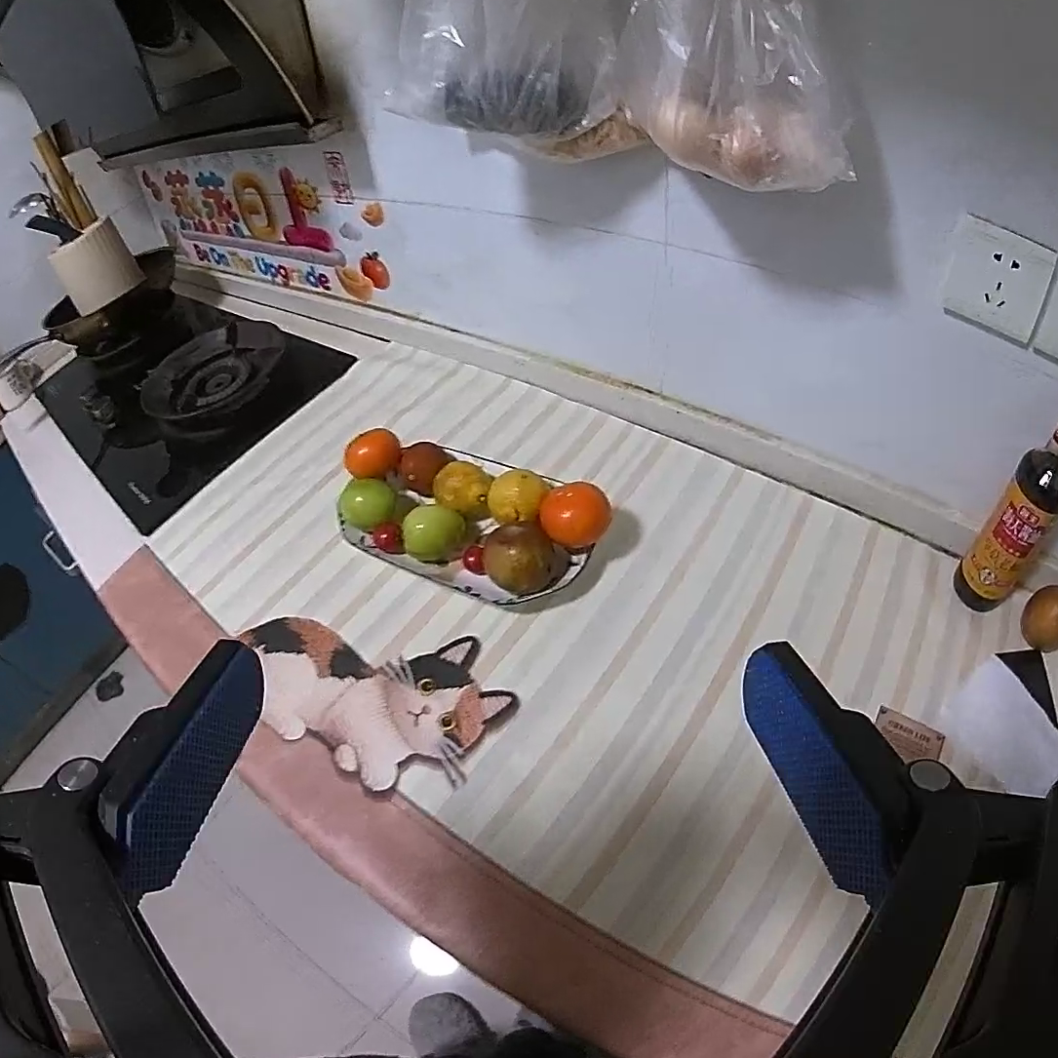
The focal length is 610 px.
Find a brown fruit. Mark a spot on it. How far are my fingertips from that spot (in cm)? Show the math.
Where the fingertips would meet: at (506, 642), depth ≈ 12.9 cm
Brown fruit: at (518, 555), depth ≈ 51.7 cm
Ahead = object depth − fingertip depth = 51.7 − 12.9 = 38.8 cm
Right of the fingertips ≈ 1.3 cm
Down from the fingertips ≈ 3.1 cm
Total distance = √(ahead² + right² + down²) = √(38.8² + 1.3² + 3.1²) = 38.9 cm
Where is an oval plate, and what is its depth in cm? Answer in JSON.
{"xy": [567, 564], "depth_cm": 55.4}
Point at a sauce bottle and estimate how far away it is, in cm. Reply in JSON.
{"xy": [1017, 533], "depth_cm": 38.7}
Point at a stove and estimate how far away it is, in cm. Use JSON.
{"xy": [182, 397], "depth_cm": 83.8}
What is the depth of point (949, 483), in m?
0.486
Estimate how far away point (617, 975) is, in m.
0.314
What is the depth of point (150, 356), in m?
0.987
